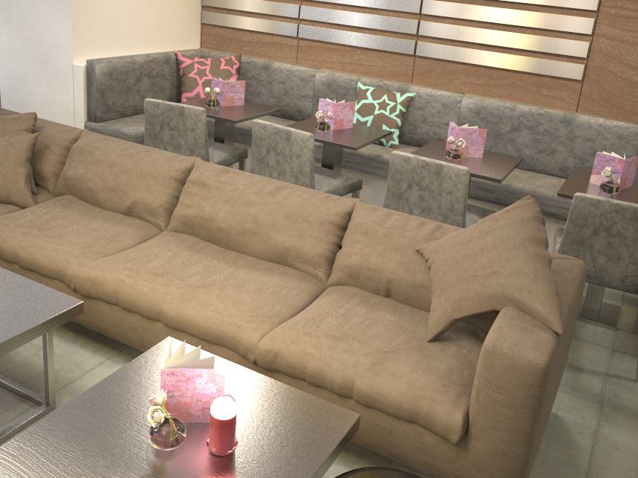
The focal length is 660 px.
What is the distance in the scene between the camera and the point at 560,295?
2097 millimetres

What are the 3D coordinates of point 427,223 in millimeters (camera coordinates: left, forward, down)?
(-423, 2574, -61)

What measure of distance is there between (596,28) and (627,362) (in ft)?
6.45

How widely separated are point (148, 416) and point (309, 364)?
2.10ft

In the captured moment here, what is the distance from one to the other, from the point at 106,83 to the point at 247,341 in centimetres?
259

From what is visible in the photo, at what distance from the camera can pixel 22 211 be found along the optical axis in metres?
2.90

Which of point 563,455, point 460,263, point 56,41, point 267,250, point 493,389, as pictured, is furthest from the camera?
point 56,41

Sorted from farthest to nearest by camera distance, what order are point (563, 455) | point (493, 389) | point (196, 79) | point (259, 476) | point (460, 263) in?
point (196, 79) → point (563, 455) → point (460, 263) → point (493, 389) → point (259, 476)

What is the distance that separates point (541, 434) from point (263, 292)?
102 cm

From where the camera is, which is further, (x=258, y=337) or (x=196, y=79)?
(x=196, y=79)

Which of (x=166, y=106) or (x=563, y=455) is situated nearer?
(x=563, y=455)

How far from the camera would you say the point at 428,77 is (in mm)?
4330

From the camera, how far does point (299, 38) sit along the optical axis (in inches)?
184

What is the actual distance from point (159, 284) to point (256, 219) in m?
0.47

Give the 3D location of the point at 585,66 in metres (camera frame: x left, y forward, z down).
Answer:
(-1.59, 3.86, -1.03)

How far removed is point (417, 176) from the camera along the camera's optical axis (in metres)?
3.00

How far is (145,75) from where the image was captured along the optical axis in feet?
14.5

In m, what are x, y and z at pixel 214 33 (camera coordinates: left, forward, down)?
(0.81, 5.01, -1.60)

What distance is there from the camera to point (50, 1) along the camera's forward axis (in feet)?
13.1

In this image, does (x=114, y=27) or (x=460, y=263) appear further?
(x=114, y=27)

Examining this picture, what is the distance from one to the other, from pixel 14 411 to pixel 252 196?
1141 mm

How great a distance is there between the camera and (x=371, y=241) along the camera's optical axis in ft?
8.04

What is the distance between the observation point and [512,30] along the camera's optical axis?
3.99m
